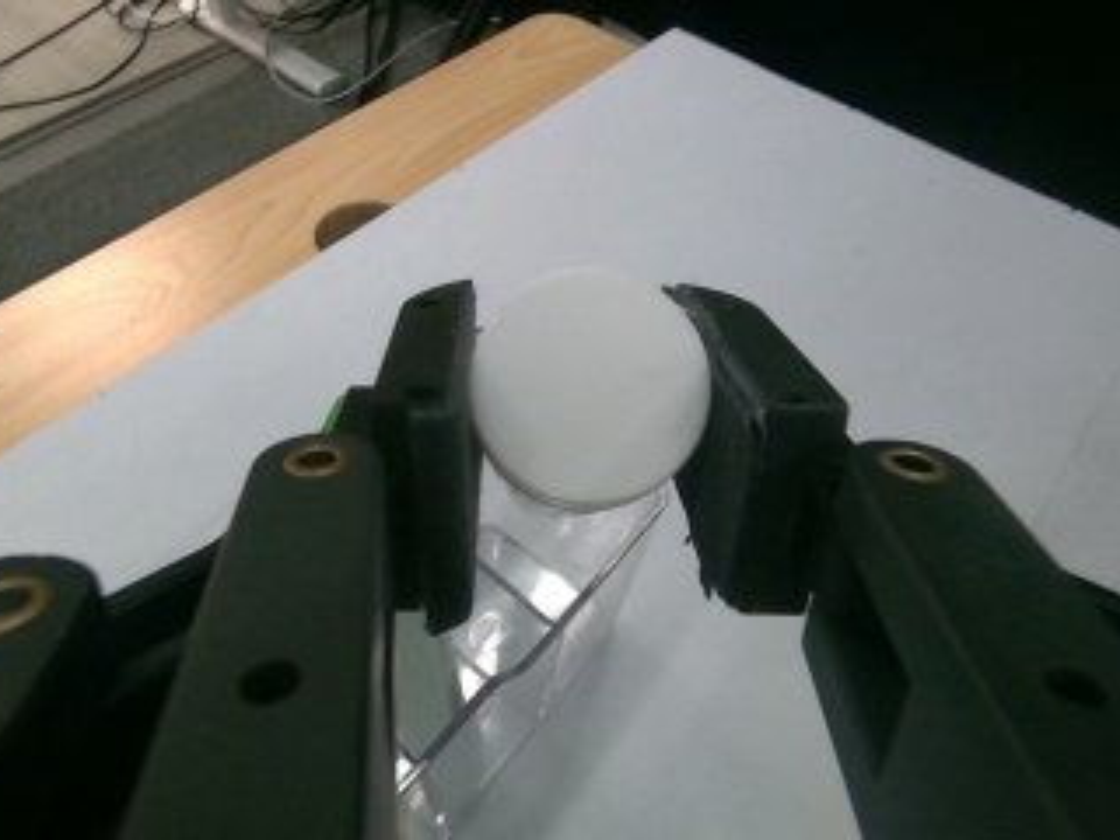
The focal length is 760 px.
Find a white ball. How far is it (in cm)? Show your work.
Position in the image: (589, 376)
Edges: (591, 271), (591, 509)
Size in the image = 509 - 271 = 238 px
Actual size ~ 3.2 cm
Distance from the camera = focal length * actual size / size in the image = 760 * 3.2 / 238 = 10.2 cm
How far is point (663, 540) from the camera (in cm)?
26.7
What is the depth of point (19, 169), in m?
1.367
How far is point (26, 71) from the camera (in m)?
1.534
